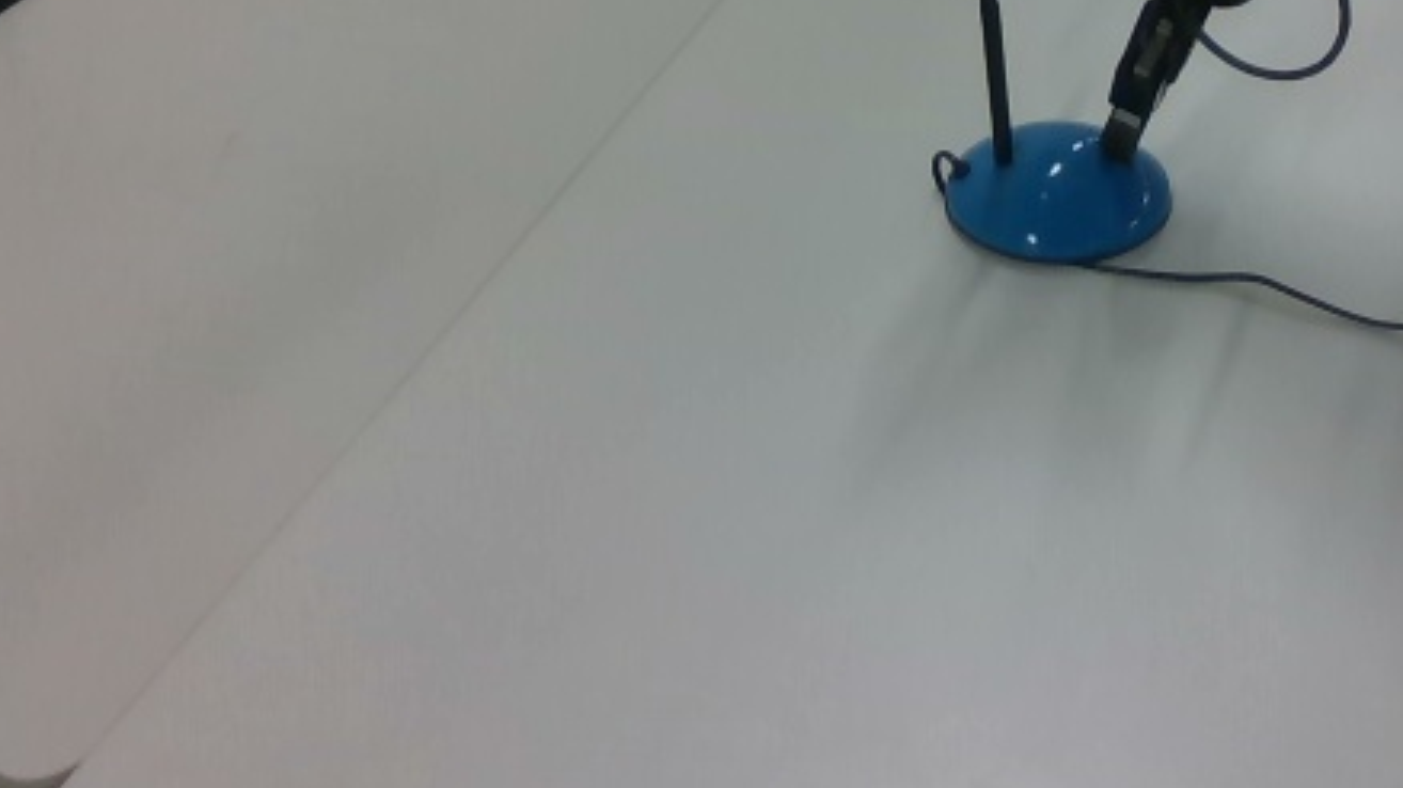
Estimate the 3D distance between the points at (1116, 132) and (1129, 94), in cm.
5.9
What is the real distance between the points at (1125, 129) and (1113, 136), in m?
0.010
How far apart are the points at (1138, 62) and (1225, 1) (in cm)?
5.7
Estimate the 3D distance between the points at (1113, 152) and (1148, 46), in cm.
10.1
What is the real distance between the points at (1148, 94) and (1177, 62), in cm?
3.9
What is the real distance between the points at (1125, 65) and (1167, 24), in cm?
3.4
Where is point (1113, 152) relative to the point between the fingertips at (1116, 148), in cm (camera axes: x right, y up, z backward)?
-0.3, -0.2, 1.3
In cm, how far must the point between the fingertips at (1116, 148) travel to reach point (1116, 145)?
1.7
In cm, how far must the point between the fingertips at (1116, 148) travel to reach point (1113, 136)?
2.2
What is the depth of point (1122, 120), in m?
1.154
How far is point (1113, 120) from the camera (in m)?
1.154
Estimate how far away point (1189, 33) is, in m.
1.102
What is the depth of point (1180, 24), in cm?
108.0
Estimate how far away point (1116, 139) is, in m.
1.162
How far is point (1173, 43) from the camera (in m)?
1.084
